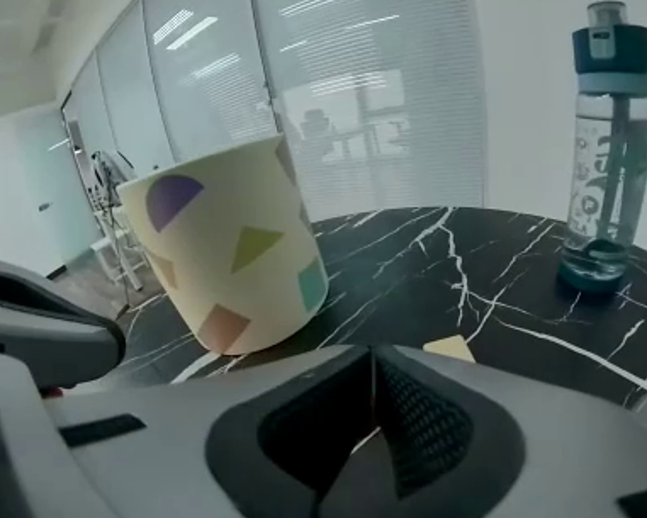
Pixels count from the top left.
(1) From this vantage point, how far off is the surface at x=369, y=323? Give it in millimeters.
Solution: 250 mm
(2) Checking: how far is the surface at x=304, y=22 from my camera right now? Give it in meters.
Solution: 0.953 m
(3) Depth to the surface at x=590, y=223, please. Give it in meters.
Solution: 0.144 m
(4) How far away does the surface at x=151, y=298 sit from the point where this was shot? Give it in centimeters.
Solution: 42.4 cm
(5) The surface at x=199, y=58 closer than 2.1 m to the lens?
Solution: yep
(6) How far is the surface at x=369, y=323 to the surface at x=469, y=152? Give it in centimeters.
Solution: 107.0 cm
